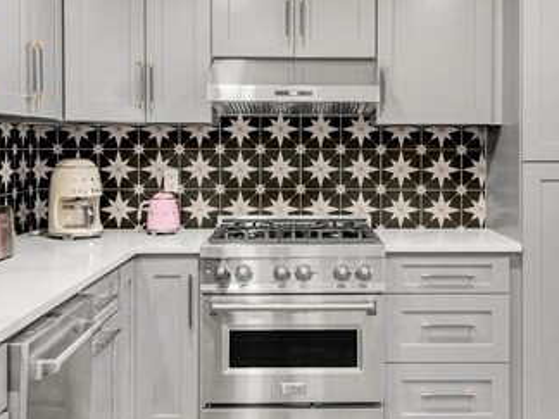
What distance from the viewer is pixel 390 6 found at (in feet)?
10.7

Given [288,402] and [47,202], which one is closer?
[288,402]

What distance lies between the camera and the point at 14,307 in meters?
1.93

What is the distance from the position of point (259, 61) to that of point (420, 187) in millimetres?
1028

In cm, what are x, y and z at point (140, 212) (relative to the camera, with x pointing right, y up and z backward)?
(-69, -1, -374)

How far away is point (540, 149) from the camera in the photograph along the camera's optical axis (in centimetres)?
297

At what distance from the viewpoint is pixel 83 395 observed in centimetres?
233

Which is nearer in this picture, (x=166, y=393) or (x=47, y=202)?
(x=166, y=393)

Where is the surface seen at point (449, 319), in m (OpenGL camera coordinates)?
(0.72, -0.47, -3.08)

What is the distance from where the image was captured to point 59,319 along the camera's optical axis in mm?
2105

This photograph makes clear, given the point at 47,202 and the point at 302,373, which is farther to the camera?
the point at 47,202

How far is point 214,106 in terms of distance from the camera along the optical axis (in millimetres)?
3420

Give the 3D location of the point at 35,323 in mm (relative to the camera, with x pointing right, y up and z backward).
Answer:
(-634, -296, -1988)

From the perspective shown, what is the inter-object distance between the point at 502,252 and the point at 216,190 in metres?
1.47

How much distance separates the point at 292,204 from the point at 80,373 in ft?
5.45

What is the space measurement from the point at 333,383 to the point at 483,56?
5.26 feet

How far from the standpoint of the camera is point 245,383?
3.09 metres

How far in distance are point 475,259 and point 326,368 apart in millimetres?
774

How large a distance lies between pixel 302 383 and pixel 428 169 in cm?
127

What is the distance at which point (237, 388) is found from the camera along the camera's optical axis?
3095mm

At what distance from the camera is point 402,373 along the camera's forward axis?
10.2 ft
